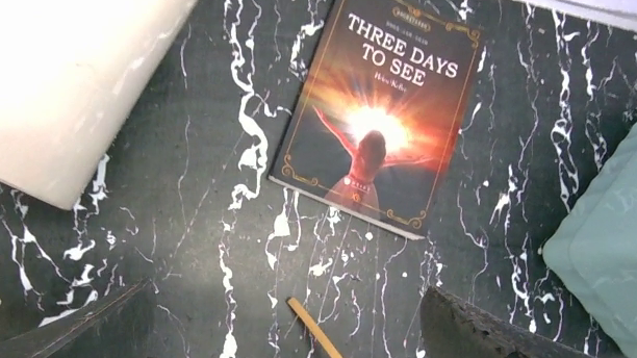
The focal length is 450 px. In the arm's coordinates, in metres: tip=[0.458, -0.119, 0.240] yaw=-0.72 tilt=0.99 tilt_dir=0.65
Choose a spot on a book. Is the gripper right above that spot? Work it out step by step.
Book: pixel (379, 104)
Where the gripper would land: (208, 283)
Gap right in the image ≈ 0.144 m
Gap up in the image ≈ 0.157 m
Image right, in the arm's axes = (cos(yaw), sin(yaw)) = (cos(-0.72), sin(-0.72)) = (0.752, -0.659)
Image up, in the arm's axes = (-sin(yaw), cos(yaw)) = (0.659, 0.752)
Move = gap right * image right + gap up * image up = 0.144 * (0.752, -0.659) + 0.157 * (0.659, 0.752) = (0.212, 0.023) m
New position = tip + move = (0.458, -0.119) + (0.212, 0.023) = (0.670, -0.096) m
Length of the move = sqrt(0.212^2 + 0.023^2) = 0.213 m
Lined up (within 0.02 m)? 0.213 >= 0.02, so no
